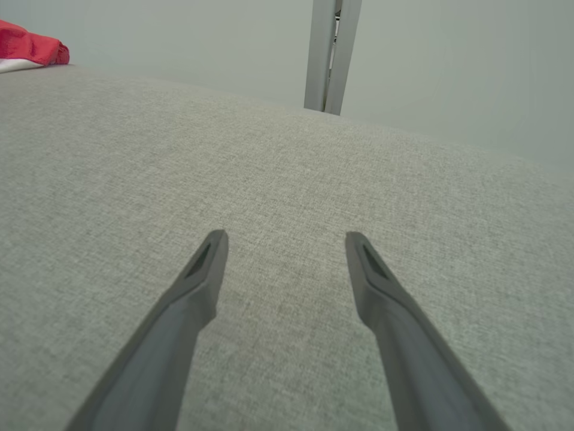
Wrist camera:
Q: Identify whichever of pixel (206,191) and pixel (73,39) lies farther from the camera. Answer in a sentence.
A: I'd go with pixel (73,39).
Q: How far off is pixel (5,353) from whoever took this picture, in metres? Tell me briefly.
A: 0.094m from the camera.
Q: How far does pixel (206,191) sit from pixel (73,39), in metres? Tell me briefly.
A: About 0.832m.
